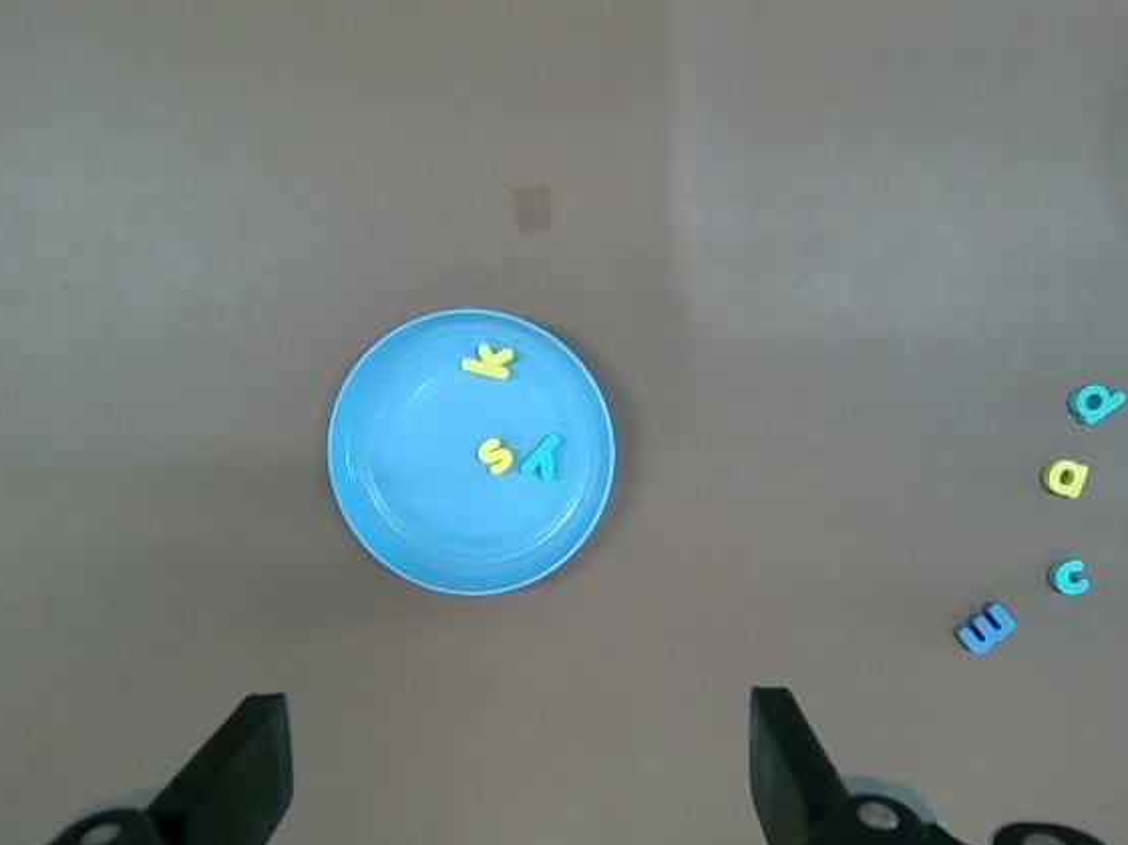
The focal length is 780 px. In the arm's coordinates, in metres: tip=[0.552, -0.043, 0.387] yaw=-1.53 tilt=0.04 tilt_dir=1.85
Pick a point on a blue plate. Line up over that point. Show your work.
Blue plate: pixel (457, 528)
Spot straight below the gripper: (579, 445)
Gap right in the picture: about -0.089 m
Gap up in the picture: about -0.057 m
Picture right, in the arm's axes = (cos(yaw), sin(yaw)) = (cos(-1.53), sin(-1.53)) = (0.041, -0.999)
Picture up, in the arm's axes = (-sin(yaw), cos(yaw)) = (0.999, 0.041)
Move = gap right * picture right + gap up * picture up = -0.089 * (0.041, -0.999) + (-0.057) * (0.999, 0.041) = (-0.061, 0.087) m
Goal = tip + move = (0.552, -0.043) + (-0.061, 0.087) = (0.491, 0.044) m
Distance to move = sqrt((-0.061)^2 + 0.087^2) = 0.106 m
Lined up before moving (within 0.02 m)? 0.106 >= 0.02, so no
